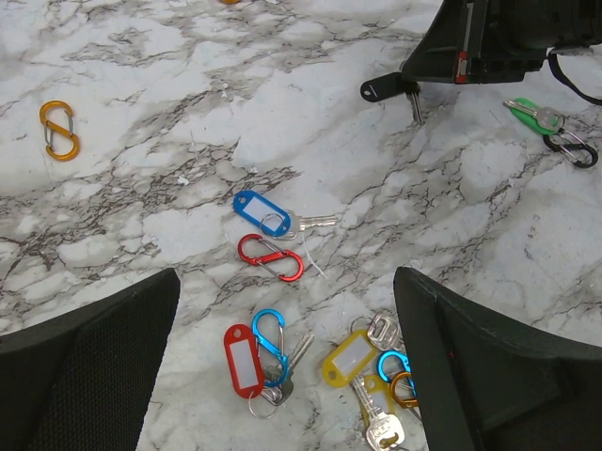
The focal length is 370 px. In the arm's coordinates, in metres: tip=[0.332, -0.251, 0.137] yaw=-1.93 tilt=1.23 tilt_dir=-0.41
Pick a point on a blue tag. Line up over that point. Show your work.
Blue tag: at (251, 206)
Spot straight below the gripper: (272, 314)
Error right in the image ≈ -0.018 m
Error up in the image ≈ 0.081 m
Image right, in the arm's axes = (cos(yaw), sin(yaw)) = (cos(-1.93), sin(-1.93)) = (-0.352, -0.936)
Image up, in the arm's axes = (-sin(yaw), cos(yaw)) = (0.936, -0.352)
Move = error right × image right + error up × image up = -0.018 × (-0.352, -0.936) + 0.081 × (0.936, -0.352) = (0.082, -0.012) m
Goal = tip + move = (0.332, -0.251) + (0.082, -0.012) = (0.414, -0.263) m
Length of the move = √(0.082² + (-0.012)²) = 0.083 m
Lined up before moving (within 0.02 m)? 0.083 ≥ 0.02, so no
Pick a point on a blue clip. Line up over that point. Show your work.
Blue clip: at (278, 352)
Spot straight below the gripper: (272, 314)
Error right in the image ≈ 0.004 m
Error up in the image ≈ -0.026 m
Image right, in the arm's axes = (cos(yaw), sin(yaw)) = (cos(-1.93), sin(-1.93)) = (-0.352, -0.936)
Image up, in the arm's axes = (-sin(yaw), cos(yaw)) = (0.936, -0.352)
Move = error right × image right + error up × image up = 0.004 × (-0.352, -0.936) + (-0.026) × (0.936, -0.352) = (-0.026, 0.005) m
Goal = tip + move = (0.332, -0.251) + (-0.026, 0.005) = (0.306, -0.246) m
Length of the move = √((-0.026)² + 0.005²) = 0.026 m
Lined up before moving (within 0.02 m)? 0.026 ≥ 0.02, so no
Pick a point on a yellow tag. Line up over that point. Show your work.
Yellow tag: at (343, 364)
Spot straight below the gripper: (272, 314)
Error right in the image ≈ 0.049 m
Error up in the image ≈ -0.034 m
Image right, in the arm's axes = (cos(yaw), sin(yaw)) = (cos(-1.93), sin(-1.93)) = (-0.352, -0.936)
Image up, in the arm's axes = (-sin(yaw), cos(yaw)) = (0.936, -0.352)
Move = error right × image right + error up × image up = 0.049 × (-0.352, -0.936) + (-0.034) × (0.936, -0.352) = (-0.049, -0.034) m
Goal = tip + move = (0.332, -0.251) + (-0.049, -0.034) = (0.283, -0.285) m
Length of the move = √((-0.049)² + (-0.034)²) = 0.060 m
Lined up before moving (within 0.02 m)? 0.060 ≥ 0.02, so no
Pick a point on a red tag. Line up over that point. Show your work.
Red tag: at (245, 370)
Spot straight below the gripper: (272, 314)
Error right in the image ≈ -0.017 m
Error up in the image ≈ -0.037 m
Image right, in the arm's axes = (cos(yaw), sin(yaw)) = (cos(-1.93), sin(-1.93)) = (-0.352, -0.936)
Image up, in the arm's axes = (-sin(yaw), cos(yaw)) = (0.936, -0.352)
Move = error right × image right + error up × image up = -0.017 × (-0.352, -0.936) + (-0.037) × (0.936, -0.352) = (-0.029, 0.029) m
Goal = tip + move = (0.332, -0.251) + (-0.029, 0.029) = (0.303, -0.222) m
Length of the move = √((-0.029)² + 0.029²) = 0.041 m
Lined up before moving (within 0.02 m)? 0.041 ≥ 0.02, so no
